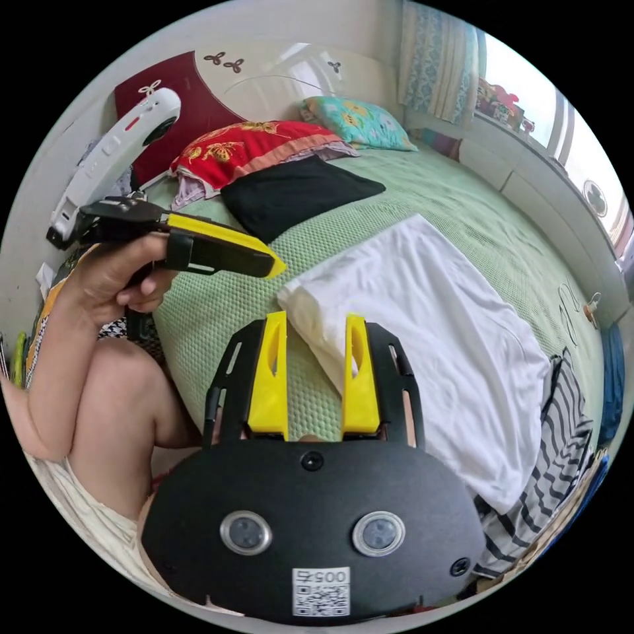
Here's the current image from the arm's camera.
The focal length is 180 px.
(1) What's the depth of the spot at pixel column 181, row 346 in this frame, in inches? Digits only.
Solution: 8.2
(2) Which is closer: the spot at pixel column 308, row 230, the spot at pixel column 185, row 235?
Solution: spot at pixel column 185, row 235
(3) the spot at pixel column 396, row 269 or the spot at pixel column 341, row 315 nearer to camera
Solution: spot at pixel column 341, row 315
